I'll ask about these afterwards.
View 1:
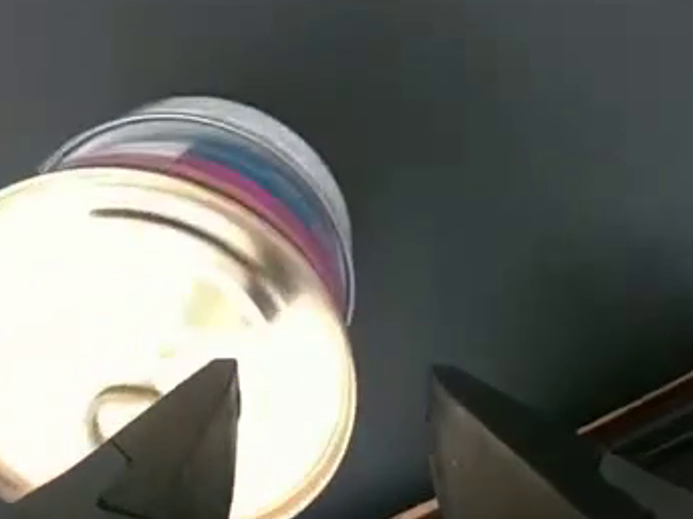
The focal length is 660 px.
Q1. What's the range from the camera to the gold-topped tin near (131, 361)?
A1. 11.5 cm

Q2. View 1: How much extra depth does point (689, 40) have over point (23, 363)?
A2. 4.7 cm

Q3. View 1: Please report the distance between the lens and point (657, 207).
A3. 18.0 cm

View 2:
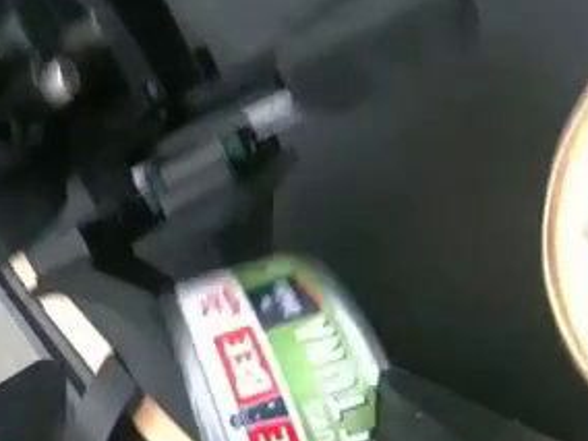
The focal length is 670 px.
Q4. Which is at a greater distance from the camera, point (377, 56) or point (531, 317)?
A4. point (531, 317)

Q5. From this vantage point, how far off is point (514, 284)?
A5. 16.6 cm

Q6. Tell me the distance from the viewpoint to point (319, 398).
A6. 11.5 cm

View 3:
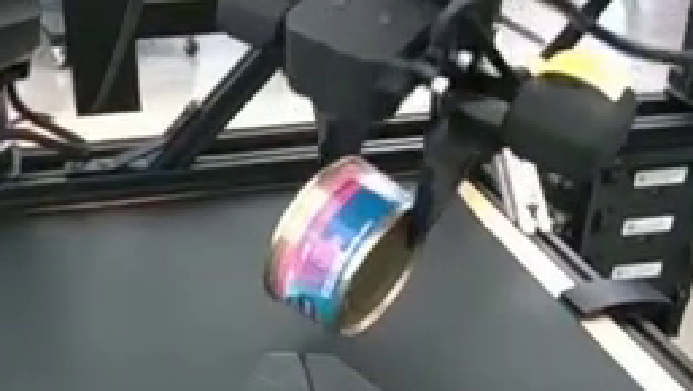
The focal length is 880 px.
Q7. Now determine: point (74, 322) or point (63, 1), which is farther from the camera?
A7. point (63, 1)

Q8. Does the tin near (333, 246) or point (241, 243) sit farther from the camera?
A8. point (241, 243)

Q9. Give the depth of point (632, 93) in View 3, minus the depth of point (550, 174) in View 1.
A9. 20.7 cm

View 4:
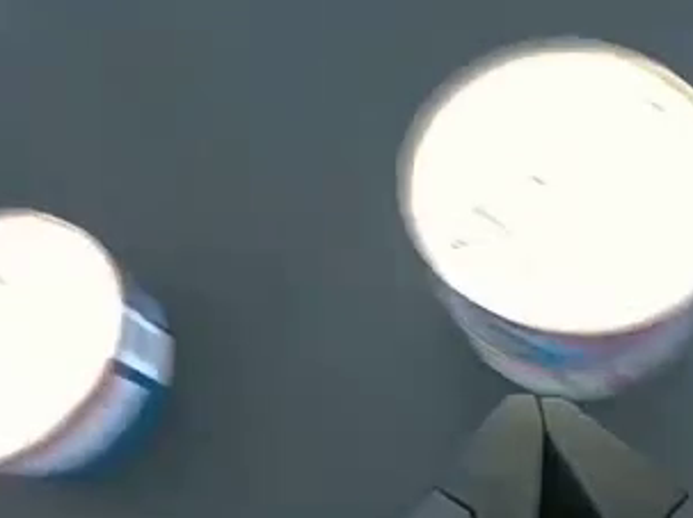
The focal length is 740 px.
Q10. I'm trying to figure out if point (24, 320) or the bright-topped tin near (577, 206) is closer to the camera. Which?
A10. the bright-topped tin near (577, 206)

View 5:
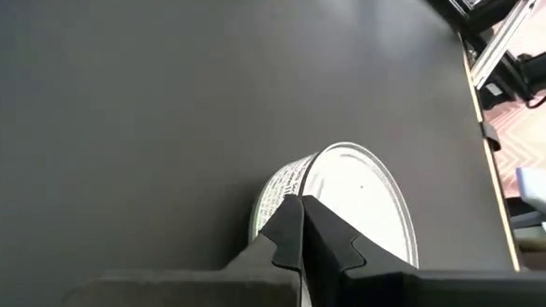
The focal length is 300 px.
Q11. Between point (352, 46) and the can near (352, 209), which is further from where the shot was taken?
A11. point (352, 46)

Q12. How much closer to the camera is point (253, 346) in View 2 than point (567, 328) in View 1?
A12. 7.4 cm

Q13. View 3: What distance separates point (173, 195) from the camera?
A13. 62.3 cm

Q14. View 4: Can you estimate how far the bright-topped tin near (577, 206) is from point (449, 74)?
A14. 13.4 cm

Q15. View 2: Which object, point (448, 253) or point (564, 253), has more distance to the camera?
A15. point (448, 253)

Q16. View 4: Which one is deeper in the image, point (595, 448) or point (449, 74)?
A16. point (449, 74)

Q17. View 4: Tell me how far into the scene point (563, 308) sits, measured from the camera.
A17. 17.9 cm

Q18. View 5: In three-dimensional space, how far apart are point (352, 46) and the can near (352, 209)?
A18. 18.4 cm

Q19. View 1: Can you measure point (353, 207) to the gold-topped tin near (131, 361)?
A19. 8.3 cm

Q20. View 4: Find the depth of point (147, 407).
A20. 26.9 cm

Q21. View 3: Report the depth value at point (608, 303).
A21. 51.1 cm

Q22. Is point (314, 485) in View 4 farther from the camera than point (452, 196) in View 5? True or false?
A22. false

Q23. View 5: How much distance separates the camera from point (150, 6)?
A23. 16.3 cm

